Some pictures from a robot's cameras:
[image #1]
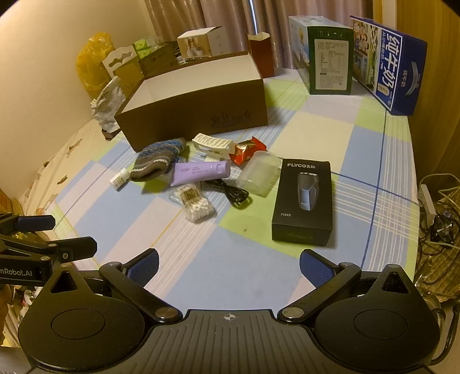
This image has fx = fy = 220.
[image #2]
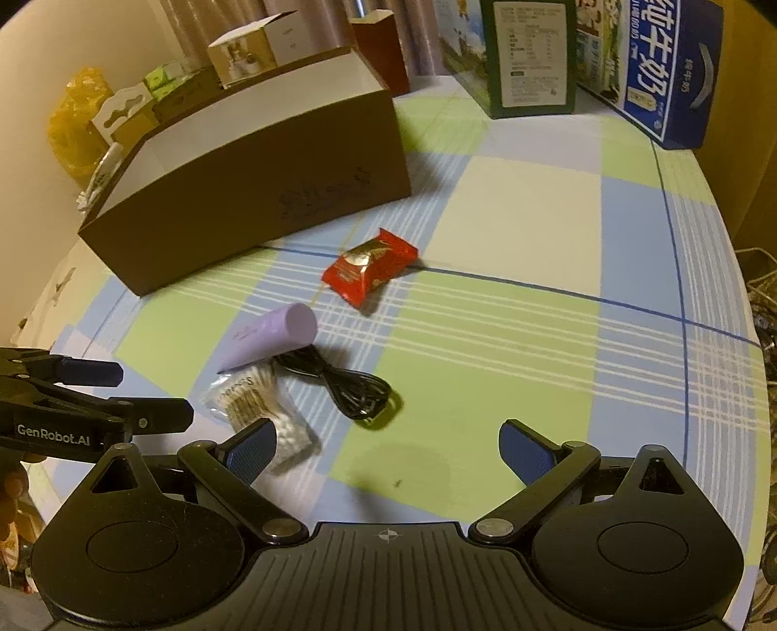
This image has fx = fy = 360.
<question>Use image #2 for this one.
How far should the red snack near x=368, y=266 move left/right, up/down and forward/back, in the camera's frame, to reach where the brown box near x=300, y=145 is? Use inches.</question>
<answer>left by 2.3 inches, then up by 4.3 inches, then forward by 0.0 inches</answer>
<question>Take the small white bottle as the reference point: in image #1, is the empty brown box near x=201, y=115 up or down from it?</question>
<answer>up</answer>
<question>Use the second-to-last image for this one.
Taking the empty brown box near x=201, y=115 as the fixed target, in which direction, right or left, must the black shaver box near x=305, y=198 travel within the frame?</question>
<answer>left</answer>
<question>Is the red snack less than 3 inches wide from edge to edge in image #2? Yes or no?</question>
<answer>yes</answer>
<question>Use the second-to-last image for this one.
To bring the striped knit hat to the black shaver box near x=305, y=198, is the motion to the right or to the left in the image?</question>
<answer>right</answer>
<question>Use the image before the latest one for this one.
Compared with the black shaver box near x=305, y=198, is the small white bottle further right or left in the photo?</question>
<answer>left</answer>
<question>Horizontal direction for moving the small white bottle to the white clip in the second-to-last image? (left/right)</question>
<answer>right</answer>
